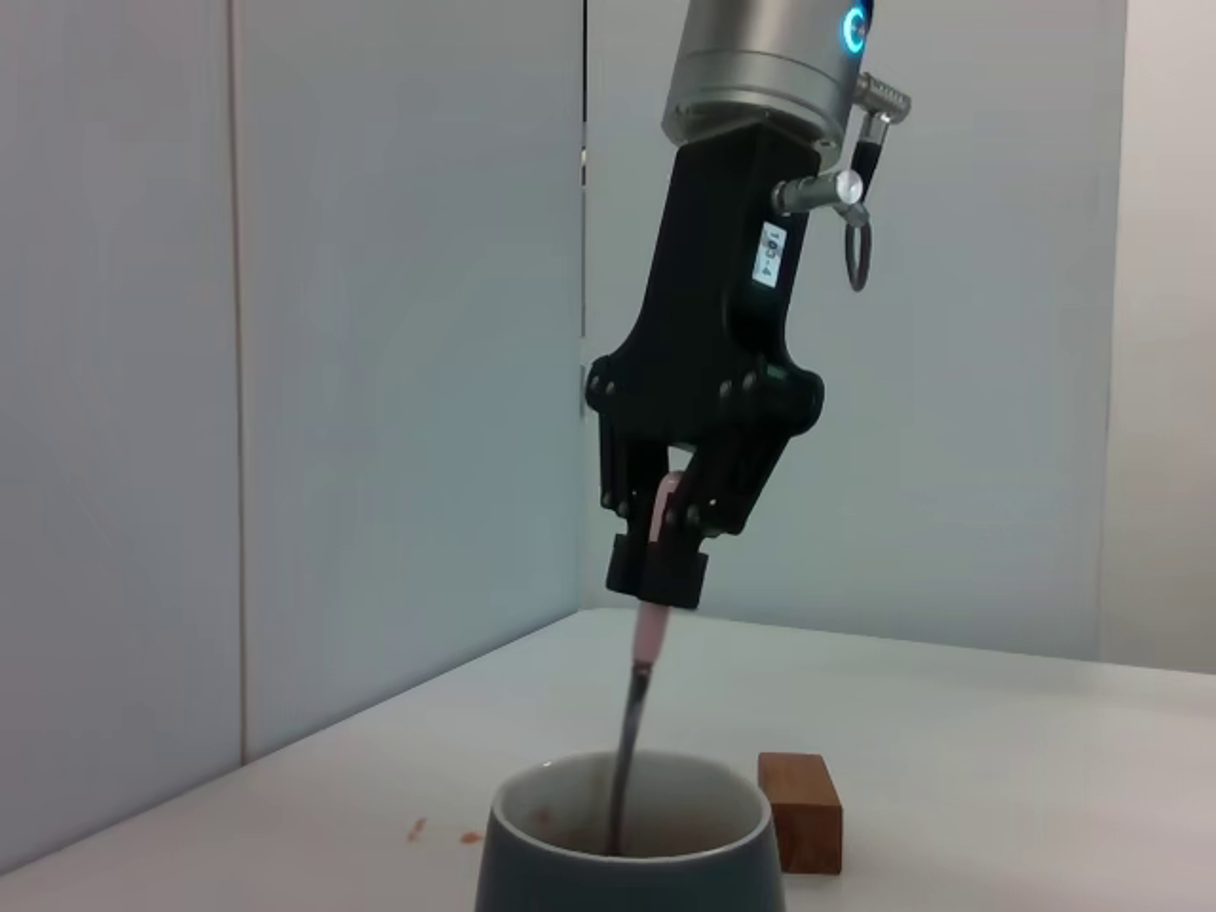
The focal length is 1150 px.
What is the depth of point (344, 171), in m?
0.665
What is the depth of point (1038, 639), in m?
0.858
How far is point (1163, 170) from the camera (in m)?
1.902
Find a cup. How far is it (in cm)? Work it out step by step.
Location: (694, 835)
Edge pixels: (487, 832), (774, 832)
Apparent size = 774 - 487 = 287 px
Real size ≈ 7.9 cm
Distance = focal length · real size / apparent size = 1150 · 7.9 / 287 = 31.7 cm
